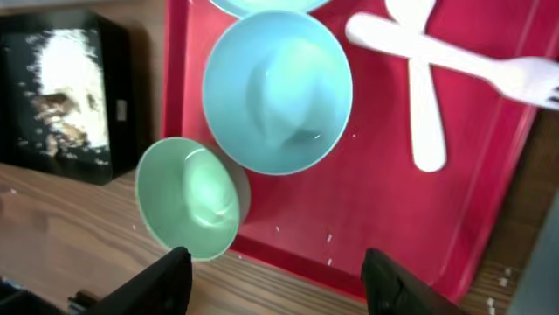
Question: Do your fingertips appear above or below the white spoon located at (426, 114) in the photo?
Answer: Below

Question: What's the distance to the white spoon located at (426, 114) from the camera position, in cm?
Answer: 20.8cm

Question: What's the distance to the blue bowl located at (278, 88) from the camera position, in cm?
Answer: 25.0cm

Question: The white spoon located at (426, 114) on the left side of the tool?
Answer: No

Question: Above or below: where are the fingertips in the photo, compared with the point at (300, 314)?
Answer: Above

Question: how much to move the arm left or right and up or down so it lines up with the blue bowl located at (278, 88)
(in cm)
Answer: 0.0cm to the right, then 2.2cm up

